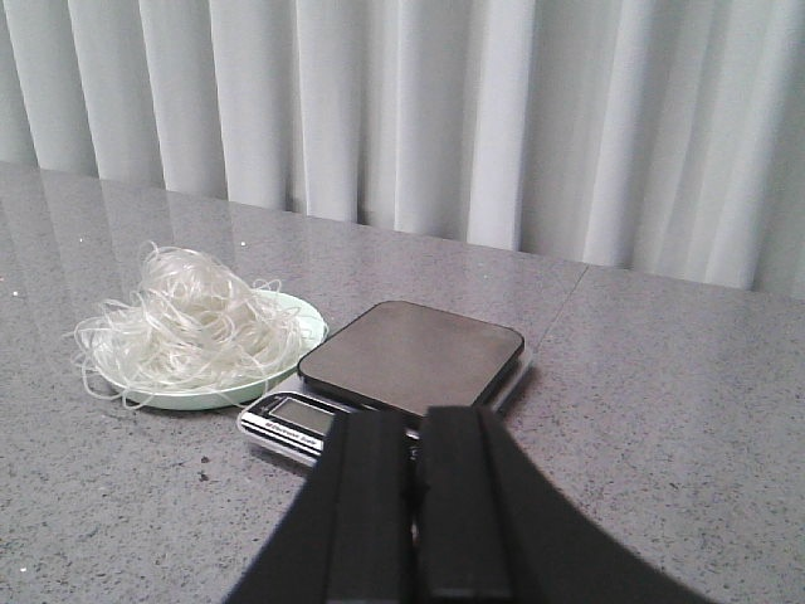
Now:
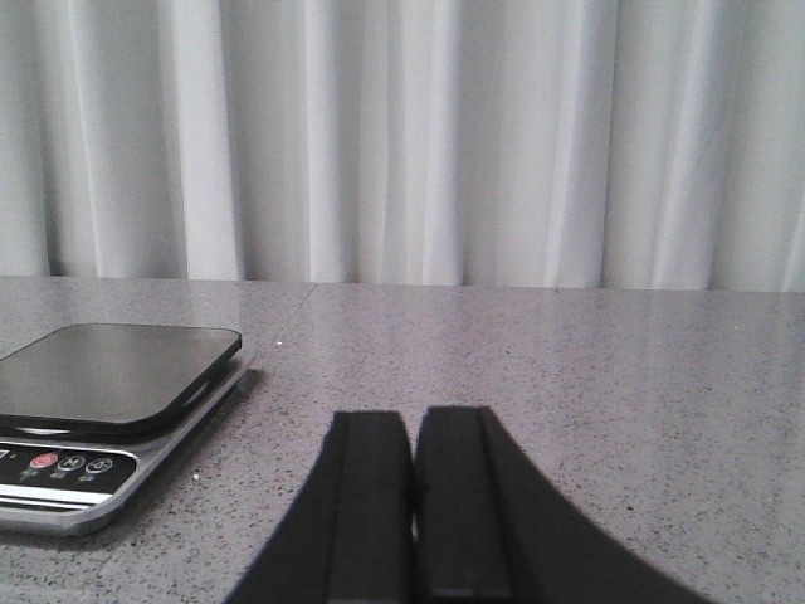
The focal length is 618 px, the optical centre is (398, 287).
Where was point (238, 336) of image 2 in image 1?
[521, 339]
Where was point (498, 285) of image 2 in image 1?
[795, 294]
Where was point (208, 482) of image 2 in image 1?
hidden
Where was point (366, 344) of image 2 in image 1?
[637, 354]
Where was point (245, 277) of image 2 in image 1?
[519, 246]
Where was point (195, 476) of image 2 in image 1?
hidden
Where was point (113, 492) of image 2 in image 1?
hidden
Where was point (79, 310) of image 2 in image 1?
[382, 266]
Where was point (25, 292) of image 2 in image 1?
[341, 240]
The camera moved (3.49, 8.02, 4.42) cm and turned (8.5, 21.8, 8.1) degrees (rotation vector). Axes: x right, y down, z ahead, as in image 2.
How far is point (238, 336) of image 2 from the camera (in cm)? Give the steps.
Same point in image 1: (521, 339)
Lens distortion: small
With the camera's turn undone = (521, 339) rotated by (-8.5, -21.8, -8.1) degrees = (296, 432)
Disparity in y = 432 - 336 = 96 px
Pixels from centre = 432 - 287 = 145 px
Depth = (focal length × move down - pixels from centre × move ahead) / disparity = (618 × 8.02 - 145 × 4.42) / 96 = (4956.36 - 640.9) / 96 = 4315.46 / 96 = 45.0 cm
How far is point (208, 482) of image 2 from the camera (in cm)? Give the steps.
Same point in image 1: hidden, so can't triangulate
Estimated depth ≈ 33.5 cm
